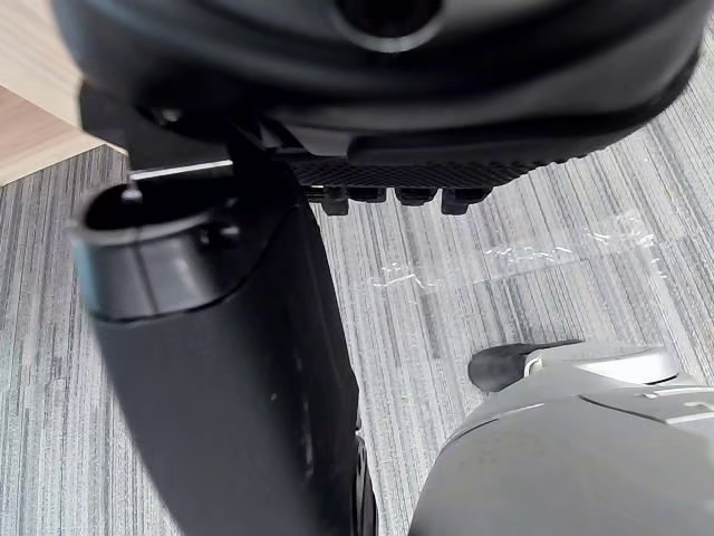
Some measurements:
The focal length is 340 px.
Relative to the camera, the spot at (418, 246) sits at a depth of 62.6 centimetres.
The z-distance from the camera to the spot at (319, 178) is 8.3 centimetres.
Measured point to point, the spot at (433, 504) and the spot at (319, 178) are 8.7 centimetres apart.
From the spot at (66, 210) to the spot at (648, 452) it is 117.1 centimetres.
Measured from the camera, the spot at (337, 432) is 6.5 centimetres away.
Between the spot at (66, 210) and the spot at (433, 504), the one that comes first in depth is the spot at (433, 504).
In this photo, of the spot at (586, 260) and the spot at (648, 452), the more distant one is the spot at (586, 260).
